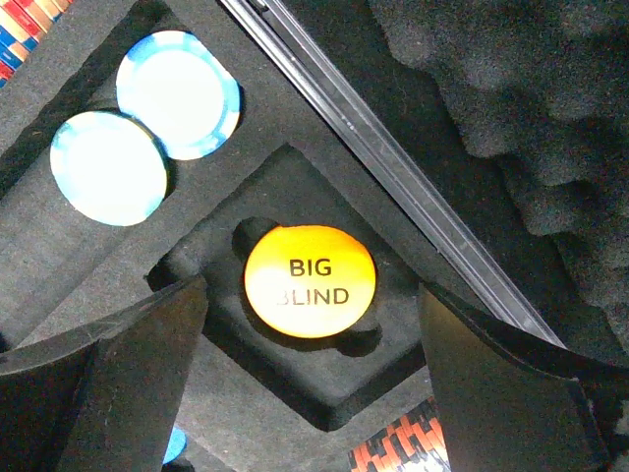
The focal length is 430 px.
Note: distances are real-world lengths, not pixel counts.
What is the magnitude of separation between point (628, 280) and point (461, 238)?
0.051 metres

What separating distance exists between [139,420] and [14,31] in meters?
0.102

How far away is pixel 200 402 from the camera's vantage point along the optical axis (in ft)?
0.519

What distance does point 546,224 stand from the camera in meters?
0.125

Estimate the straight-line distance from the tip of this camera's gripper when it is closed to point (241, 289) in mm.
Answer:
25

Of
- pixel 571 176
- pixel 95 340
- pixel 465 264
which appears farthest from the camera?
pixel 465 264

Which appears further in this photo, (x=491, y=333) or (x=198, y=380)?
(x=198, y=380)

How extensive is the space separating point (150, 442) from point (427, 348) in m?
0.083

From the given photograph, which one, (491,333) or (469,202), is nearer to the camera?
(491,333)

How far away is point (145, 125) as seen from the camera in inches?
5.48

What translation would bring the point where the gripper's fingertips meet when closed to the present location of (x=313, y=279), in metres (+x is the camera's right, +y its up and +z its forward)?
(0.002, 0.002, 0.005)

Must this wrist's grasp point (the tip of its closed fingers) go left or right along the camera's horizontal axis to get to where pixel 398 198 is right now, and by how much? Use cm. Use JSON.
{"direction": "right", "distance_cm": 2.8}

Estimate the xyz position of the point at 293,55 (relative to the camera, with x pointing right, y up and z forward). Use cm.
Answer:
(-0.6, 4.8, 11.3)

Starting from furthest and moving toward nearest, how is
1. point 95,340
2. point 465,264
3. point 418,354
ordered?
point 418,354 → point 465,264 → point 95,340

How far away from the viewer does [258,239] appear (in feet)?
0.499

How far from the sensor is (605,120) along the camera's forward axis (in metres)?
0.097

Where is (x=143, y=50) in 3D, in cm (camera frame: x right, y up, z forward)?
(-5.2, 5.7, 13.1)

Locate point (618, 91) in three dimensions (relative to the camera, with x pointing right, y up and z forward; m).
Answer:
(0.065, 0.031, 0.089)

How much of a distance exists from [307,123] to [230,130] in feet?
0.103

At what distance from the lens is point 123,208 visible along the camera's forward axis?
14.8 centimetres

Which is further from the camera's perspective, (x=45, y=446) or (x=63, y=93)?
(x=63, y=93)

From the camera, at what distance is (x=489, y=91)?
4.16 inches

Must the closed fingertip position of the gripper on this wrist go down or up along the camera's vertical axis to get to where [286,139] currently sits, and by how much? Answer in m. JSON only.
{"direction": "up", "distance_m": 0.046}

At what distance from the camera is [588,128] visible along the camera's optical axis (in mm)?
101

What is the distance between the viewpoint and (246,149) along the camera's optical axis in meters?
0.125

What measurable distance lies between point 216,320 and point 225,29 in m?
0.096

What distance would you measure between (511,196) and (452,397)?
0.063 metres
